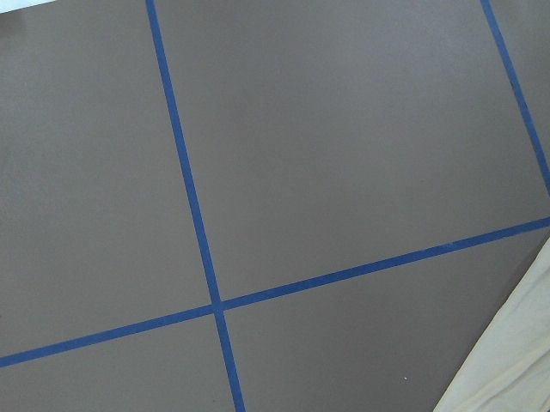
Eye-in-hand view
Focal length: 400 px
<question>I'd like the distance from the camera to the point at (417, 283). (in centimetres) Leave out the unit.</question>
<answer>44.0</answer>
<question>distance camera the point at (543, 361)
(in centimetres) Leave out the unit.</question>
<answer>42.8</answer>
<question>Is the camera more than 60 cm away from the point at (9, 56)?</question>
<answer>No.</answer>
